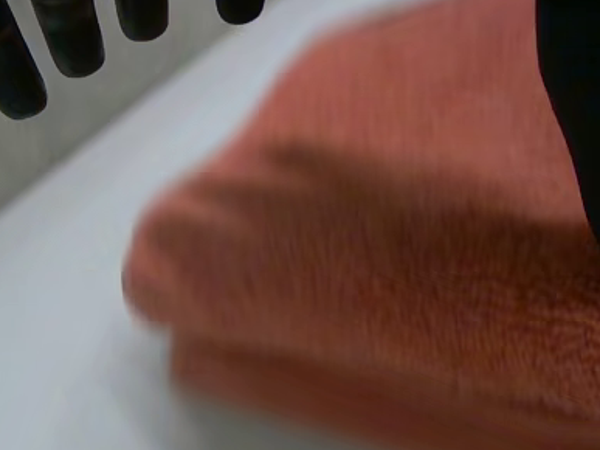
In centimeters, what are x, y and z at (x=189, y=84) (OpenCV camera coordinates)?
(-10.9, -13.9, 60.3)

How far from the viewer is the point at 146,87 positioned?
66.2 centimetres

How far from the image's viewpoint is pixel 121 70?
0.643m

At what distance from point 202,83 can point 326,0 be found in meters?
0.140

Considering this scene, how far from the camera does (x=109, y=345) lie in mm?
300

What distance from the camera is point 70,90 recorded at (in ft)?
2.012

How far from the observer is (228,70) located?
56.7cm

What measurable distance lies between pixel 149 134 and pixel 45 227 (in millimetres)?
120

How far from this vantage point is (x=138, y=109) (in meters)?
0.630

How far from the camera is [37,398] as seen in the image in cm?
28.5

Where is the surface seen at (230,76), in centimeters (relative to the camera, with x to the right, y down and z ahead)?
(-6.2, -13.1, 54.3)

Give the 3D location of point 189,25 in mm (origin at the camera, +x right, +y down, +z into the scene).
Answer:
(-123, -222, 681)

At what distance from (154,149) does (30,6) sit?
0.739ft

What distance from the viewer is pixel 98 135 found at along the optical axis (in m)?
0.628

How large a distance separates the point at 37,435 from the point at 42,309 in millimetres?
102

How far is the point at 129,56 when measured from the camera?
2.115ft

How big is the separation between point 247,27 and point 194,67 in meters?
0.078

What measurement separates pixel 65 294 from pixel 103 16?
37.2 cm
